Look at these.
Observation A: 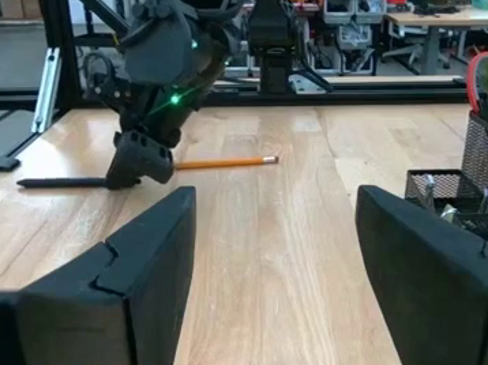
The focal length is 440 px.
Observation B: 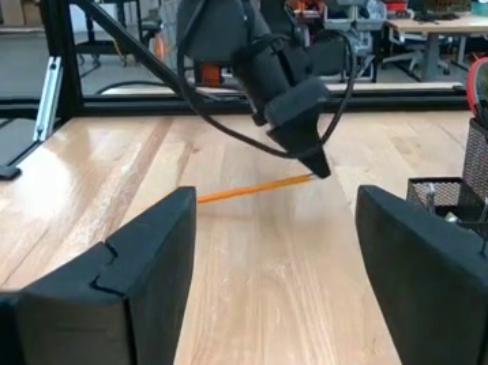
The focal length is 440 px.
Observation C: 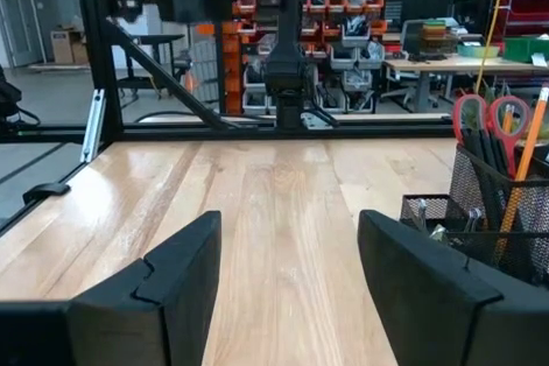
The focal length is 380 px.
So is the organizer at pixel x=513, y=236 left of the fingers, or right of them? Right
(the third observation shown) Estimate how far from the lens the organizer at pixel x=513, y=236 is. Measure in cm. Approximately 32.4 cm
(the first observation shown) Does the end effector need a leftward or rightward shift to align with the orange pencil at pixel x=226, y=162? Left
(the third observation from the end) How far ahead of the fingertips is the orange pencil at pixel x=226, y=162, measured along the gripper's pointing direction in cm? Approximately 40.0 cm
